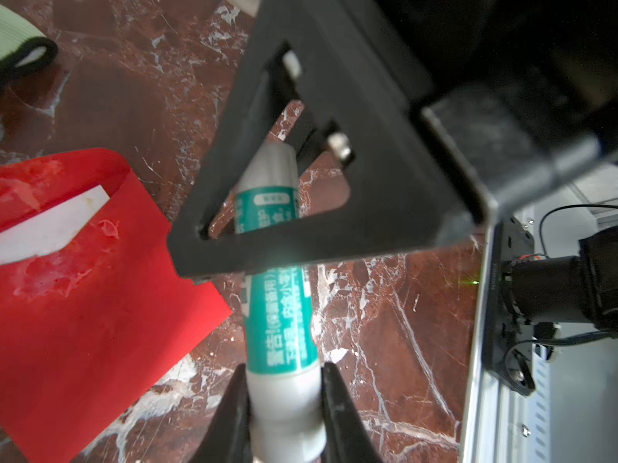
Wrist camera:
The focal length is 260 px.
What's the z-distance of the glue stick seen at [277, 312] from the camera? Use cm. 7.2 cm
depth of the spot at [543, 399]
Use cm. 32.0 cm
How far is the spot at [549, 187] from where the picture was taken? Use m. 0.039 m
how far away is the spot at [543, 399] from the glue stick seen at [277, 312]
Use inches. 15.8 in
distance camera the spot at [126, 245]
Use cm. 14.7 cm
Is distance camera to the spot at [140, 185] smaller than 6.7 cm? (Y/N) N
